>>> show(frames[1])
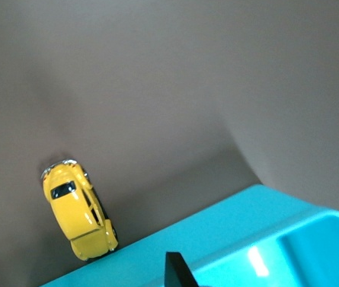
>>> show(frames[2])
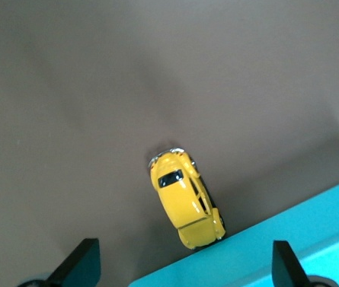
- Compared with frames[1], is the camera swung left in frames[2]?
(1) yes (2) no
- 1
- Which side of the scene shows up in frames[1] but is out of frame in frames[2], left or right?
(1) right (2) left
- 1
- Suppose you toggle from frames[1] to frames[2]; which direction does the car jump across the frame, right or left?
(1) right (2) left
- 1
